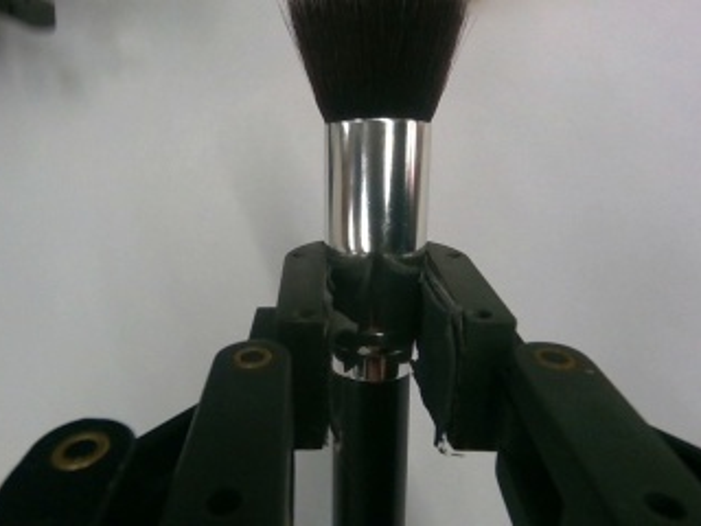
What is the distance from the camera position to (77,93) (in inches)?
10.98

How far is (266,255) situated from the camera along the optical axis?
0.223 m

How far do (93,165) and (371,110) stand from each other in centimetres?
22.9

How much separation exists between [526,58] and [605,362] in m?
0.155

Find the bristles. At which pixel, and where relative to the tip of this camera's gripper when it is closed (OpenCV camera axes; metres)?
(380, 53), offset (0.001, -0.041, -0.033)

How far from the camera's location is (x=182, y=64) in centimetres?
27.7

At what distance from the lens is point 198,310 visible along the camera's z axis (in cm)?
21.6

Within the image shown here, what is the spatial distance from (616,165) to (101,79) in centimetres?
28.5

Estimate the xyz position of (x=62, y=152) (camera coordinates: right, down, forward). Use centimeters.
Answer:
(-16.5, -6.3, 26.3)

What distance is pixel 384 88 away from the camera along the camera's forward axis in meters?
0.081

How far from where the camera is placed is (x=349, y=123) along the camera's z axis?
3.32 inches

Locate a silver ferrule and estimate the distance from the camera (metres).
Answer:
(380, 185), 0.085 metres

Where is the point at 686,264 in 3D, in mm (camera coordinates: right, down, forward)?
(135, 0, 197)

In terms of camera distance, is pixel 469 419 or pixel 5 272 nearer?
pixel 469 419

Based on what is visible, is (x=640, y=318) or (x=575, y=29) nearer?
(x=640, y=318)

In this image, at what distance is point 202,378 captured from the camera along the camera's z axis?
8.02 inches

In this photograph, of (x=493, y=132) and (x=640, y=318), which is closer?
(x=640, y=318)

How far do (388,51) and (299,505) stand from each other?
0.541ft

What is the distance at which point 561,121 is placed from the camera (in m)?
0.230
